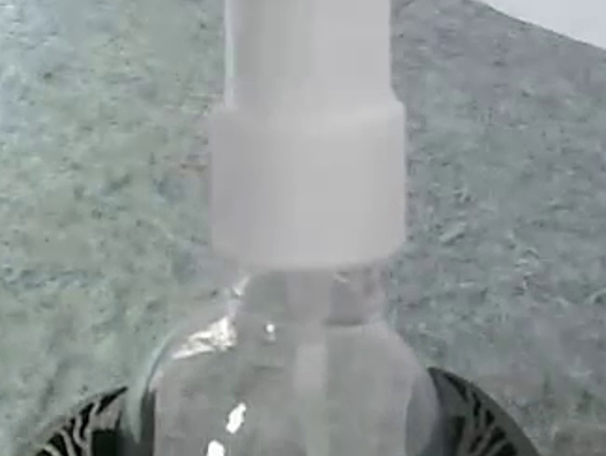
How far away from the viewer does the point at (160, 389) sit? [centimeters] 11.2 cm
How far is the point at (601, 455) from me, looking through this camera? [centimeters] 26.6 cm
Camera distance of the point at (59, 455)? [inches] 4.1 in
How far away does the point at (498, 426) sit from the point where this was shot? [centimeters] 10.9 cm
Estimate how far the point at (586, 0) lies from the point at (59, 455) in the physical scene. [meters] 0.471 m
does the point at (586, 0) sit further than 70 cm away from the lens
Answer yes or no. No
